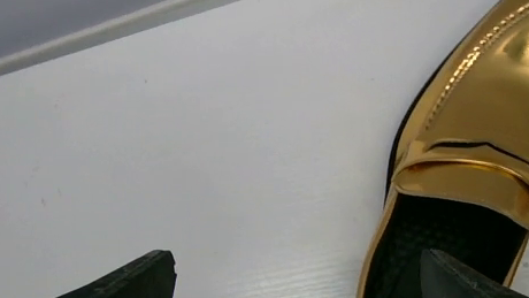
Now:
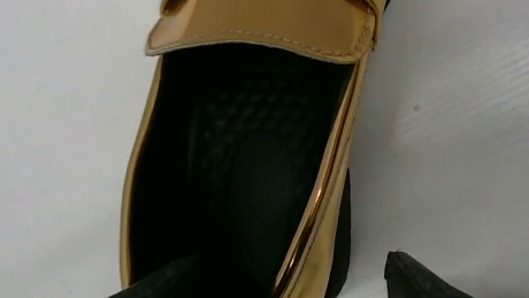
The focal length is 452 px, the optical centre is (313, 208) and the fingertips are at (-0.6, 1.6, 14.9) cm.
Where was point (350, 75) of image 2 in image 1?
[524, 236]
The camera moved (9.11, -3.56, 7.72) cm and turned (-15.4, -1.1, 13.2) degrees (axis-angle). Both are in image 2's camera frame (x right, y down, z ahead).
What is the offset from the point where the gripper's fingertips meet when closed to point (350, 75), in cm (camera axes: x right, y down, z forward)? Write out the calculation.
Same point in image 1: (524, 236)
Lens distortion: small
With the camera's turn undone = (524, 236) rotated by (15.4, 1.1, -13.2) degrees = (529, 61)
Disparity in x = 529 − 350 = 179 px
Pixels from centre = 529 − 313 = 216 px
Depth = (focal length × move right − pixels from centre × move ahead) / disparity = (452 × 9.11 − 216 × 7.72) / 179 = (4117.72 − 1667.52) / 179 = 2450.2 / 179 = 13.7 cm
Right of the camera = (x − centre x) × depth / focal length = (350 − 313) × 13.7 / 452 = 1.1 cm
Down from the camera = (y − centre y) × depth / focal length = (75 − 208) × 13.7 / 452 = -4.0 cm
From the fingertips = (right, down, depth) − fingertips = (1.1, -4.0, 13.7) − (-0.6, 1.6, 14.9) = (1.7, -5.6, -1.2) cm
Would closing now pinch that exact spot? no
